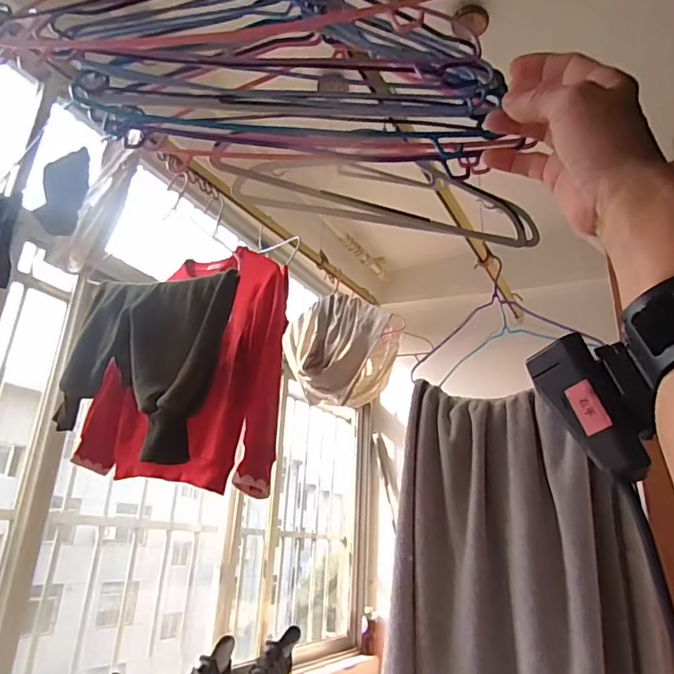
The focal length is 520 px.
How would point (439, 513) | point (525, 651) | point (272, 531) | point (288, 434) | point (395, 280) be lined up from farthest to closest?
1. point (395, 280)
2. point (288, 434)
3. point (272, 531)
4. point (439, 513)
5. point (525, 651)

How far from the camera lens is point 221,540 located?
165.2cm

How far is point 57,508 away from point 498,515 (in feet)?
3.508

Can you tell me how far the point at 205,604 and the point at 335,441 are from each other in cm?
104.0

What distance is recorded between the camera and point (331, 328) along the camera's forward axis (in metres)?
1.342

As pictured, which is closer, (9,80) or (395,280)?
(9,80)

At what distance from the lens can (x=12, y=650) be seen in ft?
3.483

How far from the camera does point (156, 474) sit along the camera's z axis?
83.8cm

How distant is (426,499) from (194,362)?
55.3 centimetres

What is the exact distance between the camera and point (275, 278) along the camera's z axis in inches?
32.77

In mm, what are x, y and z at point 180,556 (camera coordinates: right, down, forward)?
(-486, 681, 1593)

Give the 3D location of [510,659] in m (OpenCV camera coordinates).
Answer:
(0.294, 0.547, 0.860)

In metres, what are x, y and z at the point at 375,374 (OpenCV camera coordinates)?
(0.107, 0.106, 1.437)

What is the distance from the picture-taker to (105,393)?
1012 mm

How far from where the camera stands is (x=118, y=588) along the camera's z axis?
1.434 meters

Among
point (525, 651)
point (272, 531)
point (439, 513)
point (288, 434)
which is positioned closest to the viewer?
point (525, 651)

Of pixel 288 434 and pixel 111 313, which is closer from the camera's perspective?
pixel 111 313

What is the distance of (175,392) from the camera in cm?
72.1

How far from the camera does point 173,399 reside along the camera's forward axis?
28.31 inches

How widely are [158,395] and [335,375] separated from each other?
2.053ft

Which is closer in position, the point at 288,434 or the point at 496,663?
the point at 496,663

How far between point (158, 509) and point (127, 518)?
3.85 inches

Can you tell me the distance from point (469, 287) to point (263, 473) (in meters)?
1.816
